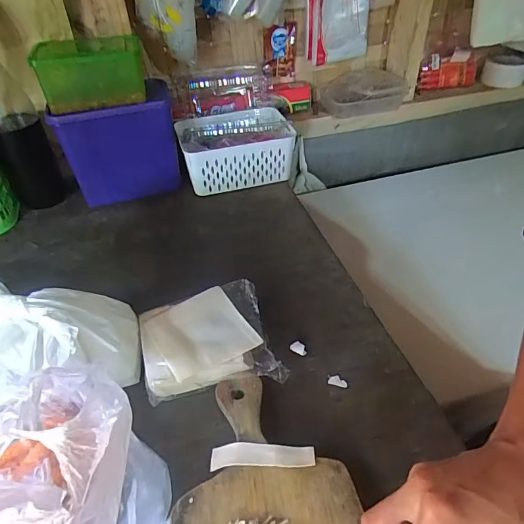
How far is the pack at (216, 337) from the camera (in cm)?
45.5
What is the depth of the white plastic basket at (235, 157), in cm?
76.4
